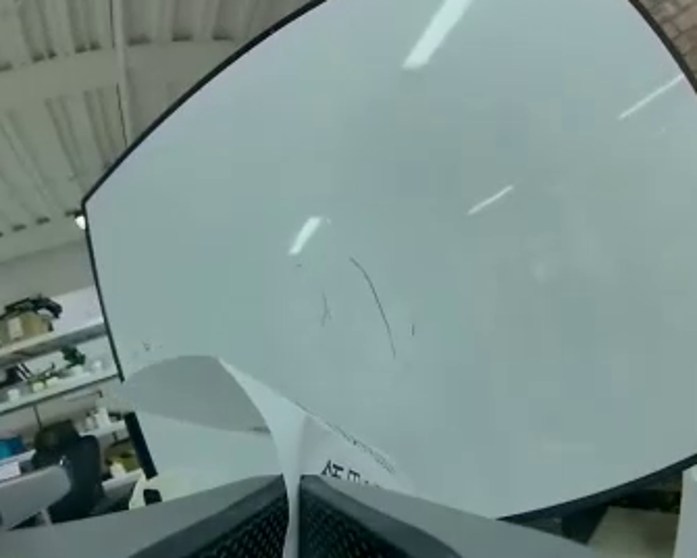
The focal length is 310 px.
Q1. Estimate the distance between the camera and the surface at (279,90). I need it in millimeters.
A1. 480 mm

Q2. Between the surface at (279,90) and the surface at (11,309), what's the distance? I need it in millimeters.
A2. 3113 mm

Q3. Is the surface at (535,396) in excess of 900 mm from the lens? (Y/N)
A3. N

